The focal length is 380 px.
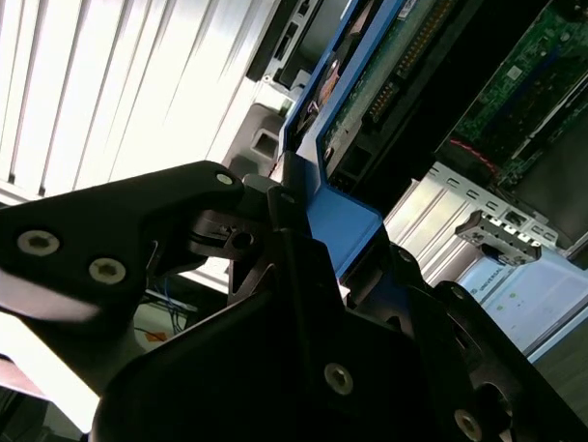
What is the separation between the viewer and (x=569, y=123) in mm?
442

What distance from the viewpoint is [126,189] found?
0.09m

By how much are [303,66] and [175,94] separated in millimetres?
228

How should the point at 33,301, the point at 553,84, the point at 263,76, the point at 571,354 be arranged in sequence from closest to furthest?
the point at 33,301
the point at 263,76
the point at 553,84
the point at 571,354

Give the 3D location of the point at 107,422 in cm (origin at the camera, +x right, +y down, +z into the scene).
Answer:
(-2.5, 2.7, 5.2)

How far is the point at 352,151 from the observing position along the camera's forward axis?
0.443ft

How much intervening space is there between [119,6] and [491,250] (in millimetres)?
471

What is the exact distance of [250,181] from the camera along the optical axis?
127 mm

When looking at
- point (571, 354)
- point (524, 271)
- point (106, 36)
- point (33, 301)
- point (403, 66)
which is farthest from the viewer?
point (571, 354)

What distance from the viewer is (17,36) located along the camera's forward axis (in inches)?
16.44

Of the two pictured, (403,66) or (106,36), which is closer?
(403,66)

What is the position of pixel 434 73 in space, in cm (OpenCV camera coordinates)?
(4.5, -4.7, 12.2)

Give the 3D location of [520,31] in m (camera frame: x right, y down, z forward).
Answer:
(0.068, -0.056, 0.112)

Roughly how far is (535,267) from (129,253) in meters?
0.60

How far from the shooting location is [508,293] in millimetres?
560

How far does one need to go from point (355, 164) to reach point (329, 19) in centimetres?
17.9

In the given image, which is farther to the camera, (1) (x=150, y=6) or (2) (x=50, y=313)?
(1) (x=150, y=6)

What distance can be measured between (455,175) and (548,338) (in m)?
0.49

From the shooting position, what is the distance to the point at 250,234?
0.357 feet

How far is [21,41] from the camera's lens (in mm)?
420

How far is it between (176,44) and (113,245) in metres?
0.41

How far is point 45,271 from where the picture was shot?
0.206 feet

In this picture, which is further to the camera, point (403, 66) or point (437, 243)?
point (437, 243)
